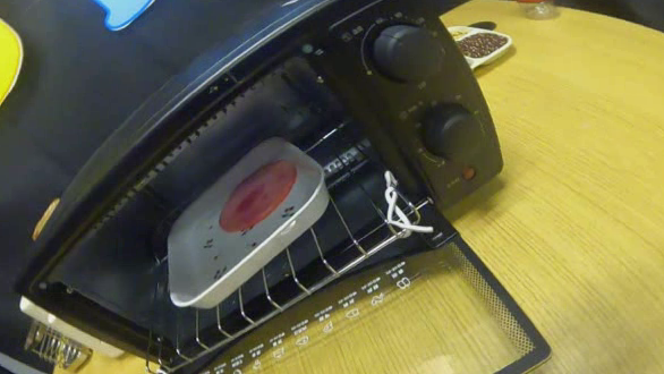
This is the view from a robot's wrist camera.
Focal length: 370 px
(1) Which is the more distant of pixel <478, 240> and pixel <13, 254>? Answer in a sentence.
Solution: Pixel <13, 254> is the more distant one.
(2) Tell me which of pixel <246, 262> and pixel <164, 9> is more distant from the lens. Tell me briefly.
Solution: Pixel <164, 9>, by depth.
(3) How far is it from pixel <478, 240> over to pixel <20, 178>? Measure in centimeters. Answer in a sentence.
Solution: It comes to 72.2 centimeters.
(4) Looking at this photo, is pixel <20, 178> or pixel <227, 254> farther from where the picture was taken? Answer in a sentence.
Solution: Pixel <20, 178> is deeper.
